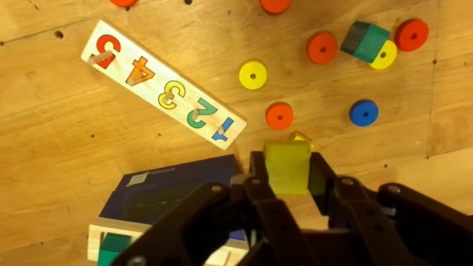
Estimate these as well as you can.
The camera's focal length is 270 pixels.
Tell me if the blue disc at [363, 113] would slide into a 5.3 cm opening without touching the sides. Write 1 for yes and 0 for no. 1
What depth would a depth sensor at the camera report for the tray at [94, 242] in centimeters? Just the number. 28.5
Which is nearer to the camera, would you say: the yellow block at [288, 167] or the blue disc at [363, 113]? yellow block
what is distance of the yellow disc at [252, 74] to the camera
(in centimeters) Just the number. 35.0
Give an estimate of the distance between the yellow block at [288, 167] and the yellow disc at [252, 74]. (in centimeters) Just the number. 21.2
